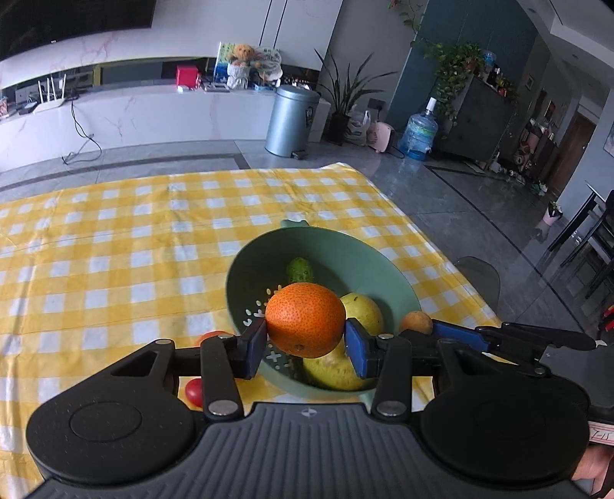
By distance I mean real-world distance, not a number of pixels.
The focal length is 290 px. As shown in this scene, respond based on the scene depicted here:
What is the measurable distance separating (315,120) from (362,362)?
188.8 cm

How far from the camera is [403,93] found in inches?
83.87

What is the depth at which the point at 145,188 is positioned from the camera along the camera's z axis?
43.1 cm

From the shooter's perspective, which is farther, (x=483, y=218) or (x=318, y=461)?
(x=483, y=218)

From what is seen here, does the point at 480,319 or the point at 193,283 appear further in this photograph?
the point at 480,319

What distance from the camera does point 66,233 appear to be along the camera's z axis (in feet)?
1.016

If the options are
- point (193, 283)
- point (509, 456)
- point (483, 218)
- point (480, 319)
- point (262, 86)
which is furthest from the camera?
point (483, 218)

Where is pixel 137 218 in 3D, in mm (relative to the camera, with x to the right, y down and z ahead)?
(-257, -57, 374)

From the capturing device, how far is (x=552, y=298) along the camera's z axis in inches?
52.73

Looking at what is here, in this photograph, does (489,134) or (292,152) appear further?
(489,134)

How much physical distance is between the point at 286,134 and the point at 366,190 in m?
1.060

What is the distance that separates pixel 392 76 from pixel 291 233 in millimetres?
2330

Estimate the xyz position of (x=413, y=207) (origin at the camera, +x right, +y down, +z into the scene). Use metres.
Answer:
(0.604, -0.281, 1.550)

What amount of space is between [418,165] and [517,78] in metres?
2.265

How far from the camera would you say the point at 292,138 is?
4.985ft

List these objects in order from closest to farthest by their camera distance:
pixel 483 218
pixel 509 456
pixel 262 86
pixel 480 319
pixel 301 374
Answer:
pixel 509 456
pixel 301 374
pixel 480 319
pixel 262 86
pixel 483 218

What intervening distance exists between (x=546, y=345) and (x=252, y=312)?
0.281 meters

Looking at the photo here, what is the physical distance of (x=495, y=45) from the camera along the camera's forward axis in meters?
1.897

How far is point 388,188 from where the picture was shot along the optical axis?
1645 millimetres

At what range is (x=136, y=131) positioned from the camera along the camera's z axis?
1266mm

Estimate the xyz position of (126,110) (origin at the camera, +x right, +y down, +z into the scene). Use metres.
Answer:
(-0.970, -0.779, 1.156)

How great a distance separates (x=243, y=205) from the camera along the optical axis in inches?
18.10

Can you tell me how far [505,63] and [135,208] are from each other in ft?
12.244
